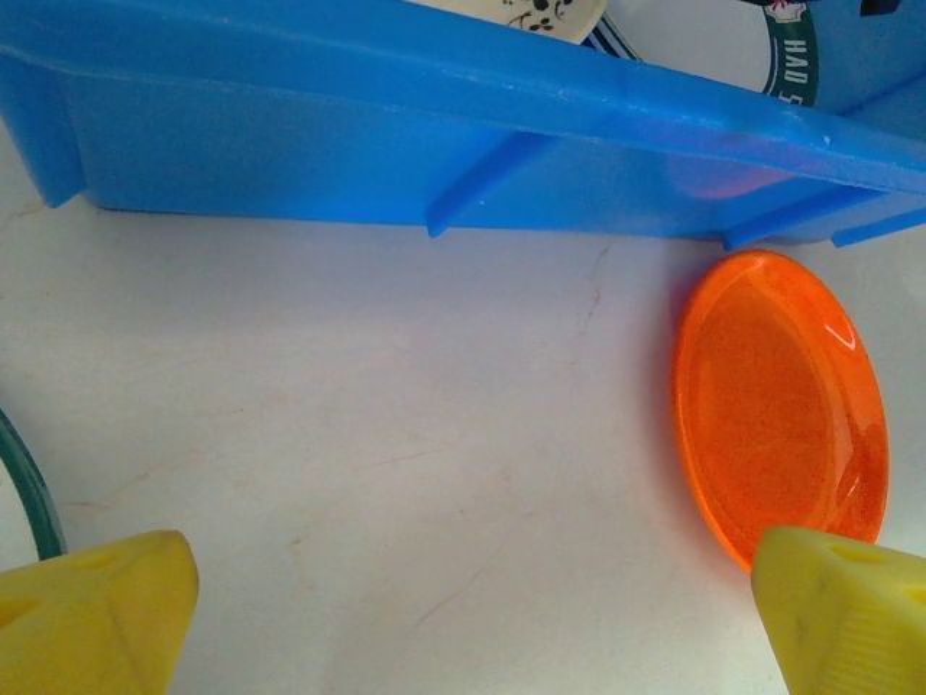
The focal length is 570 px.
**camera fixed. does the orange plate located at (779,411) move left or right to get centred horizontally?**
left

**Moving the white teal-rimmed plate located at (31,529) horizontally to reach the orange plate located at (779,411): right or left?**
right

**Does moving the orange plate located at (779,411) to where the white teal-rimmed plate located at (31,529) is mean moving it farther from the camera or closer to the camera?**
closer

